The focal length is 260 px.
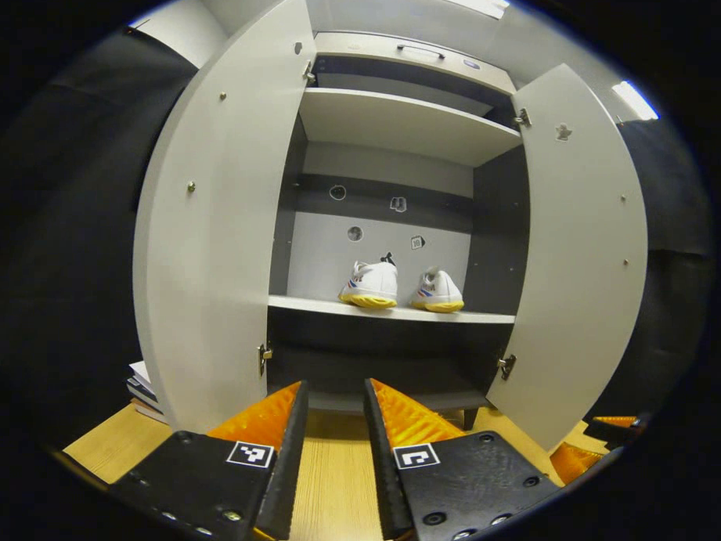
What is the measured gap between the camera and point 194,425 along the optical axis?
14.6cm

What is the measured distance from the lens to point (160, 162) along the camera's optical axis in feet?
0.34

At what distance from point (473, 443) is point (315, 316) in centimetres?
59.1

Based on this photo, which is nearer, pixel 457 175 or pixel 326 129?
pixel 326 129

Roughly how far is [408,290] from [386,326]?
12.5cm

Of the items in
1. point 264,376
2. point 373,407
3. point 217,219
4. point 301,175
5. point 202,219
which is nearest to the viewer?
point 373,407

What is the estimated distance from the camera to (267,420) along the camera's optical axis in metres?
0.09

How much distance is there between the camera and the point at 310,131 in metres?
0.53

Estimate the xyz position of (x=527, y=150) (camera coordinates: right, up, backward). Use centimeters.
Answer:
(35.6, 28.6, -38.1)

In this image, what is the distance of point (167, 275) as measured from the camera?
13.1 centimetres

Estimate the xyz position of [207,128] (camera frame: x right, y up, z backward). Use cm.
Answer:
(-11.5, 12.6, -13.6)

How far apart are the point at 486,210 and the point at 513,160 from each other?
6.85 inches

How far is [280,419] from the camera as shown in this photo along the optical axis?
0.311 ft

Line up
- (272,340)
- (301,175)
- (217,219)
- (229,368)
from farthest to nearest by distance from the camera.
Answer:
(301,175), (272,340), (229,368), (217,219)

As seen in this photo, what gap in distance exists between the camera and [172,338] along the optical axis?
0.14 metres

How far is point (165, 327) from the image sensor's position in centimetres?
12.9

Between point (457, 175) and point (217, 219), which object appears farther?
point (457, 175)

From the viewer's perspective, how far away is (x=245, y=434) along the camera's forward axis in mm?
76

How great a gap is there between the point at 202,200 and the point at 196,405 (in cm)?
20.5

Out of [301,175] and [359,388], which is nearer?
[359,388]

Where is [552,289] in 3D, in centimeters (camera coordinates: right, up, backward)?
(32.3, -3.3, -32.8)

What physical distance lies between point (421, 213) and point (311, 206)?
0.29m

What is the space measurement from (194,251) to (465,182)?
706 millimetres
